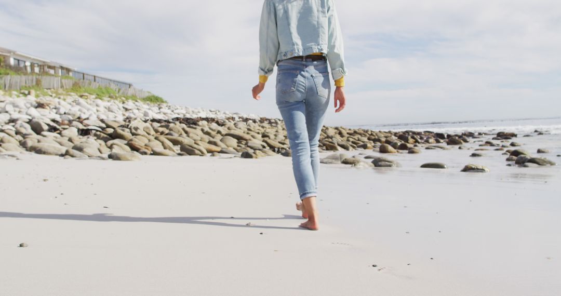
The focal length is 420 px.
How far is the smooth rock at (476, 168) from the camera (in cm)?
566.8
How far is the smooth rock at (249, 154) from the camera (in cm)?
752.3
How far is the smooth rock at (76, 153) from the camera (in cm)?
627.0
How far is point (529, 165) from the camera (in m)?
6.156
